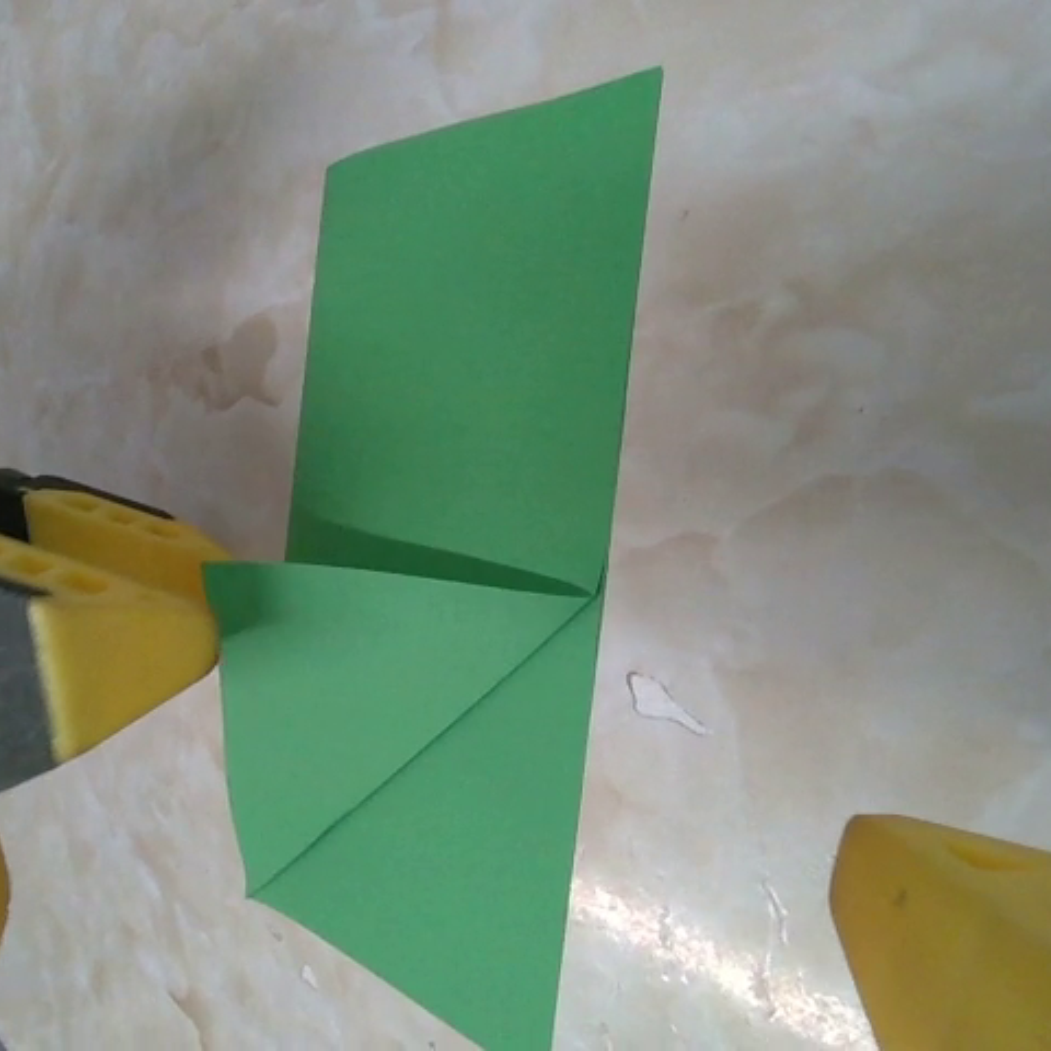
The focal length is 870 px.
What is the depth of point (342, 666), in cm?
20.6
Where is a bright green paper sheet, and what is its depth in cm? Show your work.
Location: (408, 666)
Edge pixels: (362, 962), (457, 124)
Apparent size = √((457 - 362)² + (962 - 124)²) = 843 px
Real size ≈ 19.7 cm
Depth = focal length × real size / apparent size = 870 × 19.7 / 843 = 20.3 cm
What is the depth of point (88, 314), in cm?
33.6
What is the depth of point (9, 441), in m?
0.387
